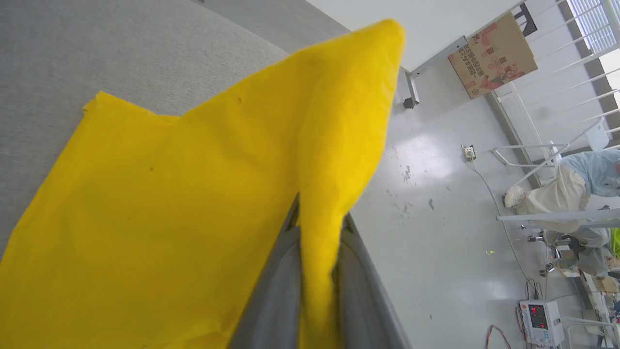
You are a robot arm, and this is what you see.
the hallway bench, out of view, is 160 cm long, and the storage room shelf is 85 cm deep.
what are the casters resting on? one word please floor
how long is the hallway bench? the hallway bench is 160 cm long.
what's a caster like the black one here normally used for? rolling furniture around
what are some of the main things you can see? yellow cloth, cardboard box, cables, a person
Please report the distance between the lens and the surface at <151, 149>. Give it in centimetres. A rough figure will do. 15
